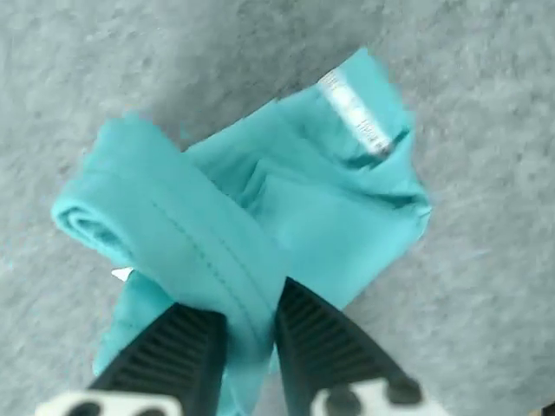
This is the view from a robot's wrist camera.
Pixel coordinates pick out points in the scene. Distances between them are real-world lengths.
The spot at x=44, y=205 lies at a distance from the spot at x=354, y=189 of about 18 cm.
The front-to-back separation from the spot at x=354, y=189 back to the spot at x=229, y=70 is 3 cm.
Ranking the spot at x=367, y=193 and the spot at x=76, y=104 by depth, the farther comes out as the spot at x=76, y=104.
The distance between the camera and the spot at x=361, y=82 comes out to 20 cm.
